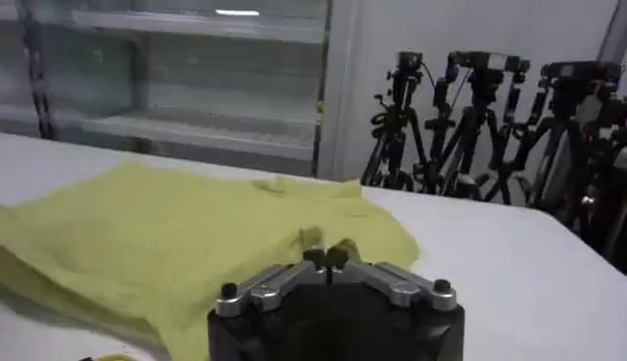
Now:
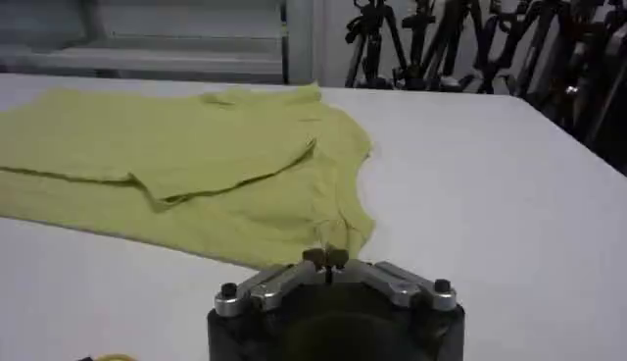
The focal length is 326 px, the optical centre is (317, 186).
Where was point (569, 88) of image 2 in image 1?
[585, 199]
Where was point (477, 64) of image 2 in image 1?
[493, 165]
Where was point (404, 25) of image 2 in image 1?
[426, 127]
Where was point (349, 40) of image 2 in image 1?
[375, 135]
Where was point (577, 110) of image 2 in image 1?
[592, 218]
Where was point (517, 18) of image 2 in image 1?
[529, 128]
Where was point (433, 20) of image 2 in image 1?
[453, 124]
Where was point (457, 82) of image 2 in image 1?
[473, 181]
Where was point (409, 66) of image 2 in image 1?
[428, 162]
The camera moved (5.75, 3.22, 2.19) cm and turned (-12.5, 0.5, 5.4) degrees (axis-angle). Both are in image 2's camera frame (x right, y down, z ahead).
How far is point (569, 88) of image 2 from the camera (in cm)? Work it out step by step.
Match in image 1: (585, 199)
Lens distortion: small
Without the rotation = (585, 199) rotated by (12.5, -0.5, -5.4) degrees = (583, 102)
Shift in x = 583 - 569 = 14 px
Pixels from centre = 583 - 317 = 266 px
Depth = (focal length × move right - pixels from centre × move ahead) / shift = (326 × 5.75 - 266 × 2.19) / 14 = (1874.5 - 582.54) / 14 = 1291.96 / 14 = 92.3 cm
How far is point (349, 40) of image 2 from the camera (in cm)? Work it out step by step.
Match in image 1: (375, 135)
Lens distortion: small
Without the rotation = (375, 135) rotated by (12.5, -0.5, -5.4) degrees = (367, 53)
Shift in x = 367 - 349 = 18 px
Pixels from centre = 367 - 317 = 50 px
Depth = (focal length × move right - pixels from centre × move ahead) / shift = (326 × 5.75 - 50 × 2.19) / 18 = (1874.5 - 109.5) / 18 = 1765 / 18 = 98.1 cm
